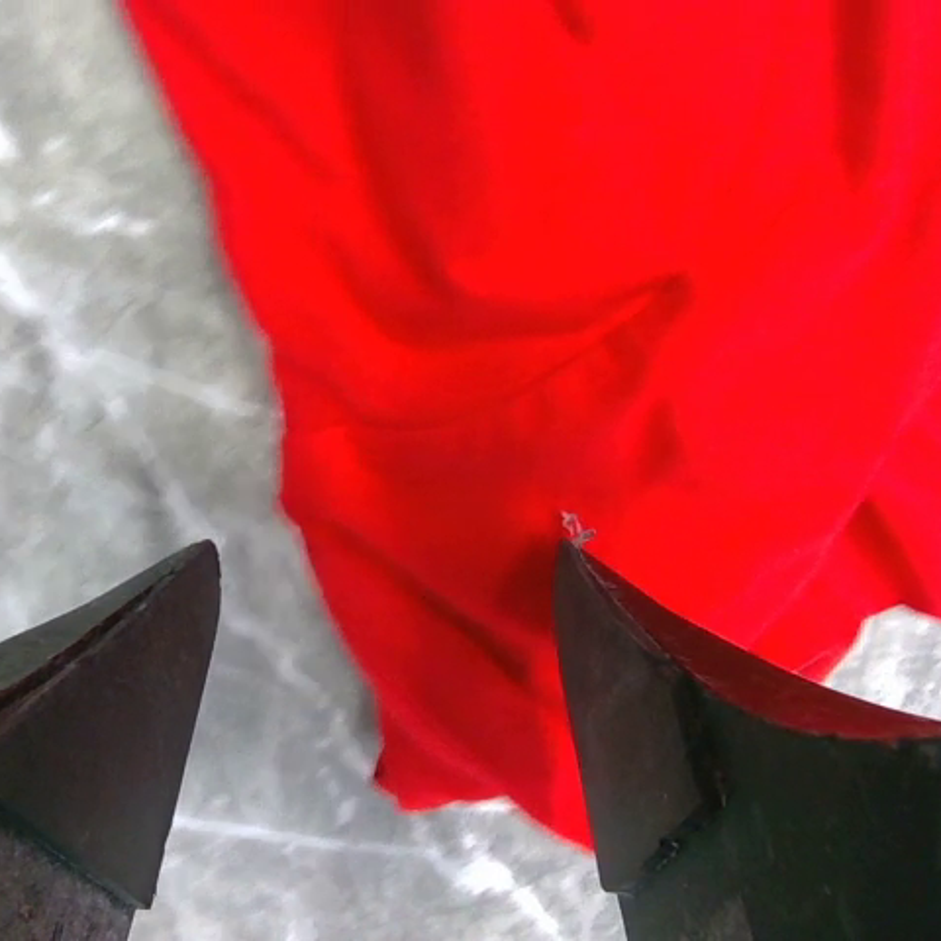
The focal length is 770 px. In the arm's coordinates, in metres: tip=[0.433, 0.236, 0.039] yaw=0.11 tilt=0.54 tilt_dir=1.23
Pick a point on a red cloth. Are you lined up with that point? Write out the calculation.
Red cloth: pixel (653, 269)
Going straight down, the gripper lands at: (381, 562)
Error right in the picture: about 0.042 m
Error up in the picture: about 0.056 m
Picture right, in the arm's axes = (cos(yaw), sin(yaw)) = (cos(0.11), sin(0.11)) = (0.994, 0.110)
Picture up, in the arm's axes = (-sin(yaw), cos(yaw)) = (-0.110, 0.994)
Move = error right * picture right + error up * picture up = 0.042 * (0.994, 0.110) + 0.056 * (-0.110, 0.994) = (0.036, 0.060) m
Goal = tip + move = (0.433, 0.236) + (0.036, 0.060) = (0.469, 0.296) m
Distance to move = sqrt(0.036^2 + 0.060^2) = 0.070 m
Lined up (within 0.02 m)? 0.070 >= 0.02, so no
